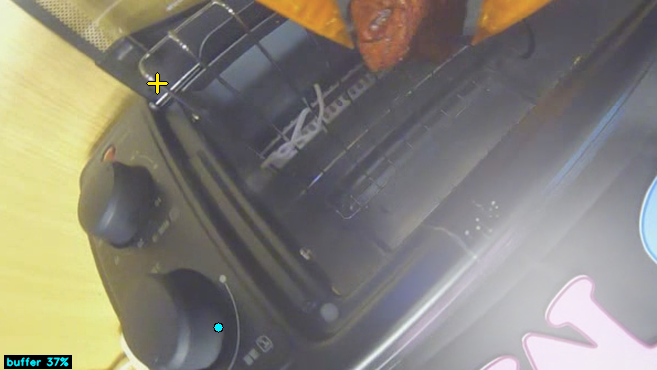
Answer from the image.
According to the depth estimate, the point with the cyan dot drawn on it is 9 centimetres from the camera.
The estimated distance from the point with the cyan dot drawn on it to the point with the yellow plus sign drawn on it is 13 centimetres.
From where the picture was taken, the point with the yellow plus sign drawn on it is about 15 centimetres away.
